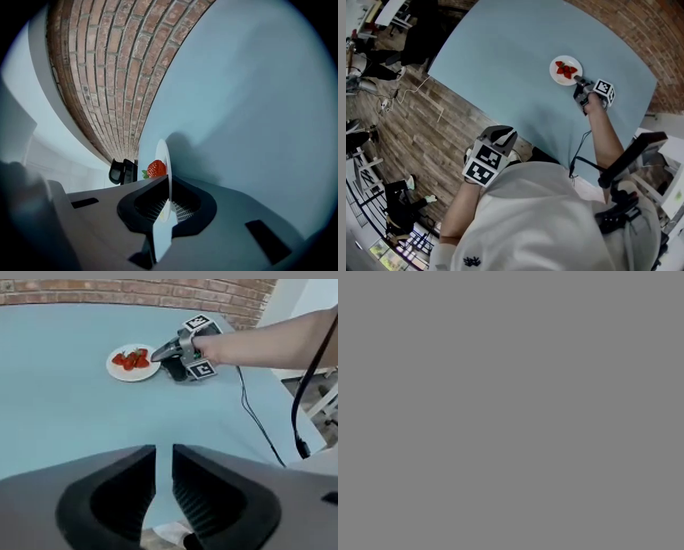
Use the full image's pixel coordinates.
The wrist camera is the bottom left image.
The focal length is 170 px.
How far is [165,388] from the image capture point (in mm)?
443

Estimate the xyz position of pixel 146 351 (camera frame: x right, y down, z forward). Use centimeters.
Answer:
(-6.8, -18.4, 47.9)

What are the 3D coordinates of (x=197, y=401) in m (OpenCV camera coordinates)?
(0.074, -0.033, 0.447)

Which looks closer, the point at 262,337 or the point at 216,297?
the point at 262,337

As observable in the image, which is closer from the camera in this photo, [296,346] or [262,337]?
[296,346]

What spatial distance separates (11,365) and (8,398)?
117mm

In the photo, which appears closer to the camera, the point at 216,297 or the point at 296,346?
the point at 296,346

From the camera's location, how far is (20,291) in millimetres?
445

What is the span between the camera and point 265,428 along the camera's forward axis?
1.473ft

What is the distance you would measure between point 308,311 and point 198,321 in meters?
0.903

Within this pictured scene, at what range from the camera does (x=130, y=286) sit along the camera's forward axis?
58.3 centimetres

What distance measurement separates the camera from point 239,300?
2.515 feet

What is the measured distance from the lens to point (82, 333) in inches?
18.99

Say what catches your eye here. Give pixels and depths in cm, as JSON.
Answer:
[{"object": "plate", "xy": [134, 376], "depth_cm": 42.8}]

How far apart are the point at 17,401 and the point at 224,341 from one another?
47.9cm

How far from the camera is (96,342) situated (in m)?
0.475

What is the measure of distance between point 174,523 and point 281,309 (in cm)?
110.6

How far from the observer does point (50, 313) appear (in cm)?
49.9
